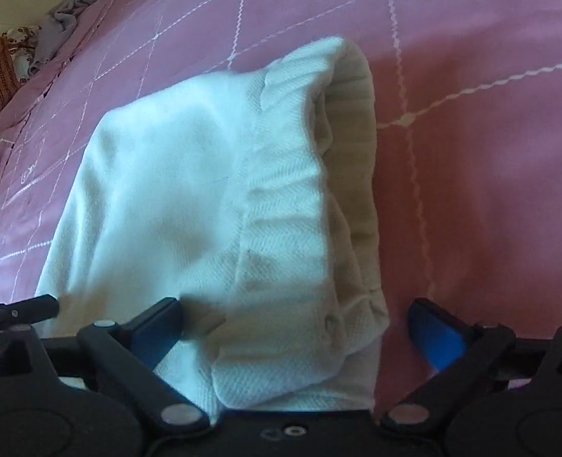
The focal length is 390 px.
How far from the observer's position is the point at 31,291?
0.353 metres

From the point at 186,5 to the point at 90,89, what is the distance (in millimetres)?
216

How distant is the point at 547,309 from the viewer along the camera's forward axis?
11.5 centimetres

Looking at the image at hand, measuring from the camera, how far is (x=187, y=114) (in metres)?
0.238

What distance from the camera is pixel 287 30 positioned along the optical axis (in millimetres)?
303

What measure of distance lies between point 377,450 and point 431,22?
250mm

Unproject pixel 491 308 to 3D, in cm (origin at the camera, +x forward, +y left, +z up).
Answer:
(12.9, -7.9, -3.1)

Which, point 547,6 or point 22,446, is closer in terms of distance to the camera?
point 22,446

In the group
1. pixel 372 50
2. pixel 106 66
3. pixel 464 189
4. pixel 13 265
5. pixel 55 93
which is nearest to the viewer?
pixel 464 189

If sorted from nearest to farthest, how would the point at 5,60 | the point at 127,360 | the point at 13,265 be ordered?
1. the point at 127,360
2. the point at 13,265
3. the point at 5,60

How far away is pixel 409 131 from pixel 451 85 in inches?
1.46

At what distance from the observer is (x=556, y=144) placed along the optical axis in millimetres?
135

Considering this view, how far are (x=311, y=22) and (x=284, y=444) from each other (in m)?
0.313

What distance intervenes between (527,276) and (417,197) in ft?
0.205

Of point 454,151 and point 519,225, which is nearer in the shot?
point 519,225

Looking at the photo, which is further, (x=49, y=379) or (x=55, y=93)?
(x=55, y=93)

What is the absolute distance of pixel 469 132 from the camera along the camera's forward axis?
16.4 centimetres

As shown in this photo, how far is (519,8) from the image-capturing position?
7.05 inches

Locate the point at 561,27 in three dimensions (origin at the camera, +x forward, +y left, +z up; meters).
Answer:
(0.155, -0.160, 0.115)

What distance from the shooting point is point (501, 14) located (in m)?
0.185

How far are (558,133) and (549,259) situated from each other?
6.0 centimetres

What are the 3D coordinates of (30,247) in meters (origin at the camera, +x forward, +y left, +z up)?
(0.408, 0.313, -0.026)

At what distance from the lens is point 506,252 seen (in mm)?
133
